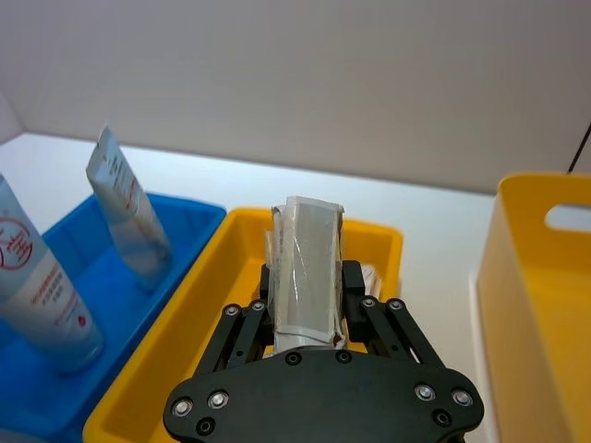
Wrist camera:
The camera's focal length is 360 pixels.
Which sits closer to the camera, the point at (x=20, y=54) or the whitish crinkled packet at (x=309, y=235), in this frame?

the whitish crinkled packet at (x=309, y=235)

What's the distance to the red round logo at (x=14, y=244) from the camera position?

approx. 250 millimetres

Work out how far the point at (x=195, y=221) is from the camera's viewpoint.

approx. 385 millimetres

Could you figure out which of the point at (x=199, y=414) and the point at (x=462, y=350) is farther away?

the point at (x=462, y=350)

